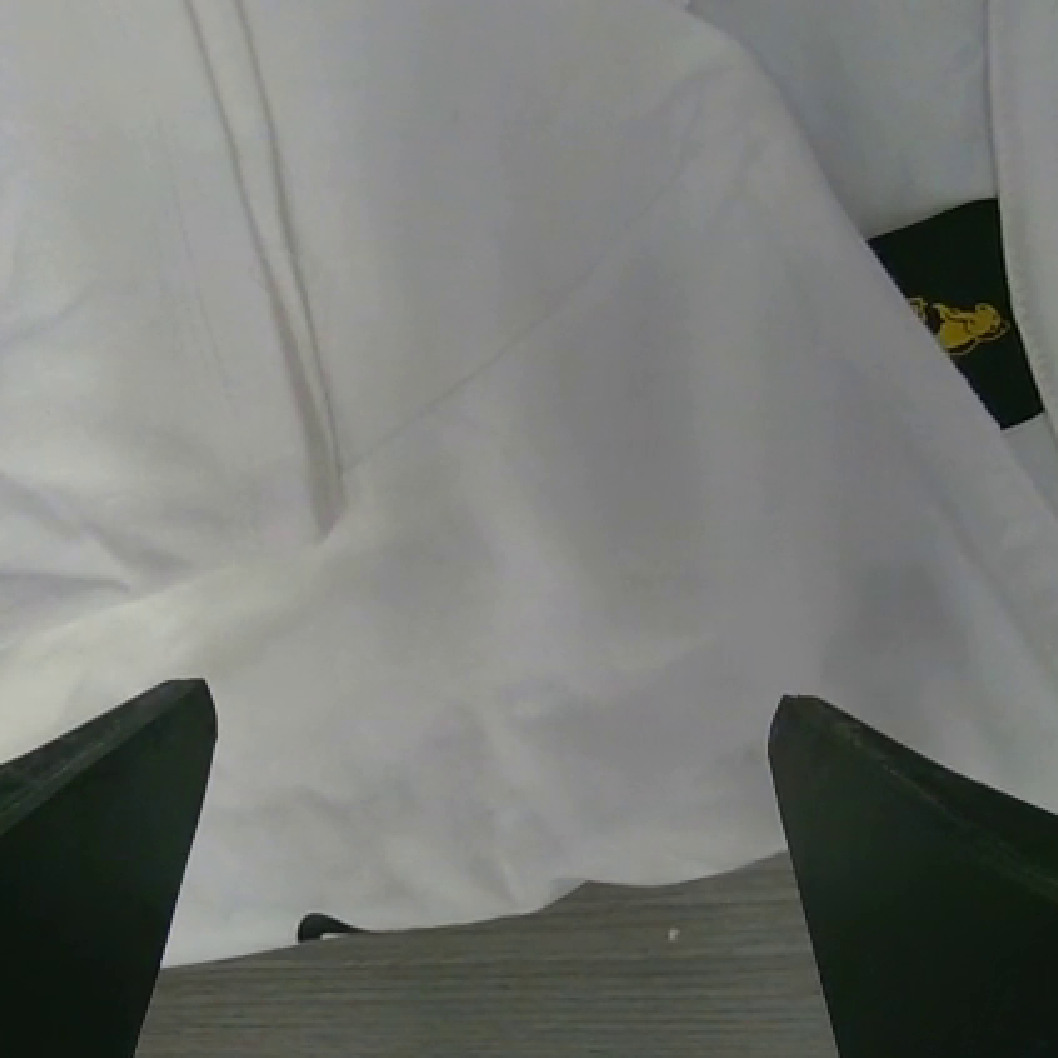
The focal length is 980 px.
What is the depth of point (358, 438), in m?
0.211
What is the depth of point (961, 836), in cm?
8.9
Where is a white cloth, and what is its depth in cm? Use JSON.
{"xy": [436, 376], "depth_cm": 20.1}
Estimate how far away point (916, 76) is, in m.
0.161
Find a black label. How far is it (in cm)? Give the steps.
Position in the image: (946, 261)
Endpoints: (932, 219), (1012, 427)
Span in the image = √((1012 - 932)² + (427 - 219)²) = 223 px
Real span ≈ 3.9 cm
Distance from the camera = focal length × real span / span in the image = 980 × 3.9 / 223 = 17.1 cm
